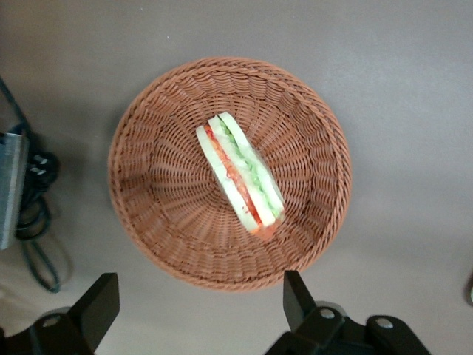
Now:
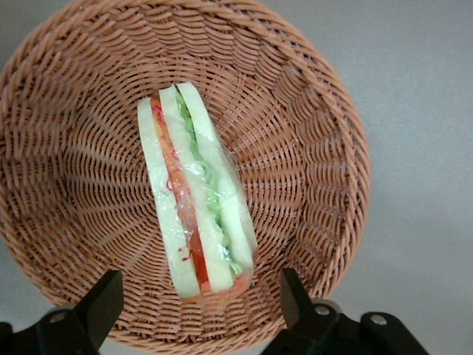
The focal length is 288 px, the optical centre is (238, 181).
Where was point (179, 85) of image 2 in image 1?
[220, 115]
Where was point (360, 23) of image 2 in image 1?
[328, 51]
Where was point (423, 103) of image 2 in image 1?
[381, 95]
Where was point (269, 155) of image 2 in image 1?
[283, 148]
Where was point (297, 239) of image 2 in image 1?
[311, 201]
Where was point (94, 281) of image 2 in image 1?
[181, 251]
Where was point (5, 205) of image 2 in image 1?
[124, 208]
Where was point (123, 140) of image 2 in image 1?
[187, 155]
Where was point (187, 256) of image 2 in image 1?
[247, 210]
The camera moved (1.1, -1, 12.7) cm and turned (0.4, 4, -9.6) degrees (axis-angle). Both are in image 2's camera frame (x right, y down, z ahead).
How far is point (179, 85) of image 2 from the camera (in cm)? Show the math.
In image 1: (220, 115)
Lens distortion: small
Without the rotation = (220, 115) rotated by (-0.4, -4, 9.6) degrees = (211, 113)
Parallax in x = 211 - 179 = 32 px
Pixels from centre = 211 - 238 = -27 px
Depth = (focal length · move right - pixels from centre · move ahead) / parallax = (288 · 1.1 - (-27) · 12.7) / 32 = (316.8 - (-342.9)) / 32 = 659.7 / 32 = 20.6 cm
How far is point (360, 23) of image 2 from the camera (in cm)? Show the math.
In image 1: (328, 51)
Lens distortion: small
Without the rotation = (328, 51) rotated by (-0.4, -4, 9.6) degrees = (326, 71)
Parallax in y = 71 - 23 = 48 px
Pixels from centre = 71 - 181 = -110 px
Depth = (focal length · move down - pixels from centre · move ahead) / parallax = (288 · (-1) - (-110) · 12.7) / 48 = (-288 - (-1397)) / 48 = 1109 / 48 = 23.1 cm
